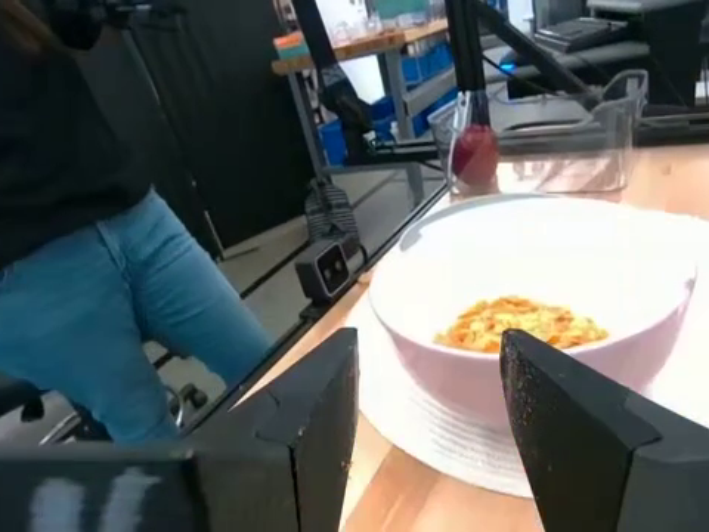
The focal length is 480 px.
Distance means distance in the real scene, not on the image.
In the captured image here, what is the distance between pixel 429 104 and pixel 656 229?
10.171 ft

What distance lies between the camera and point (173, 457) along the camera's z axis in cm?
3.6

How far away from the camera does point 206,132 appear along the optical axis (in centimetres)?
294.7

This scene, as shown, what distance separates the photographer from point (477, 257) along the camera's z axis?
1.159 feet

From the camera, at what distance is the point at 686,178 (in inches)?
21.13

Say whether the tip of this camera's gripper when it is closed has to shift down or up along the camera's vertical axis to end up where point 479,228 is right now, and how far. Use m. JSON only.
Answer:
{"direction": "up", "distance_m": 0.047}

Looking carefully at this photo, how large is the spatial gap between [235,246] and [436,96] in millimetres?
1674

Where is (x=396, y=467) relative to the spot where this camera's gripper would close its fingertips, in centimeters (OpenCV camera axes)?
(0.7, 10.1, 17.7)

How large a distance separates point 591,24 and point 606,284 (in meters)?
1.284

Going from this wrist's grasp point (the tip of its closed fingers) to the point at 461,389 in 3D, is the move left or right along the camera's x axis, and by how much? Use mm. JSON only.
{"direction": "right", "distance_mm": 33}

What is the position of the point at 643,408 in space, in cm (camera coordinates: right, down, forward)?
(4.2, 2.1, 6.6)

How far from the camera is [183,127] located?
113.15 inches

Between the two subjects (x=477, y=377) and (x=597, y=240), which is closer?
(x=477, y=377)

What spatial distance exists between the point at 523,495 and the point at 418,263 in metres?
0.161

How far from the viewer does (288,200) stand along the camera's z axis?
133.64 inches

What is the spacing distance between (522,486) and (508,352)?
7.33 inches

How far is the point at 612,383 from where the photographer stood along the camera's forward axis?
2.97 inches

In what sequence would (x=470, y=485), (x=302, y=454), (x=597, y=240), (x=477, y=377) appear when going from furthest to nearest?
(x=597, y=240), (x=470, y=485), (x=477, y=377), (x=302, y=454)

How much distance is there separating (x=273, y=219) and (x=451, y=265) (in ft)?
10.258

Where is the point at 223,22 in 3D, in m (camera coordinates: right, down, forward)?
(-0.738, -1.385, 2.789)

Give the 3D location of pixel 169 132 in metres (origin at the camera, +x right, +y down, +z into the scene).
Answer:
(-1.048, -0.762, 2.814)

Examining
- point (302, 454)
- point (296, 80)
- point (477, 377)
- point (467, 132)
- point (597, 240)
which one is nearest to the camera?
point (302, 454)

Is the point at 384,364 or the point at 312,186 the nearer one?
the point at 384,364

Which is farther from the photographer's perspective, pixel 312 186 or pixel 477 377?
pixel 312 186

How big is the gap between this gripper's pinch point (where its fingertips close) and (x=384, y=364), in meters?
0.274

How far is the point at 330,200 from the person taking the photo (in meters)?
3.140

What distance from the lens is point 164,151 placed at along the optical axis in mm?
2839
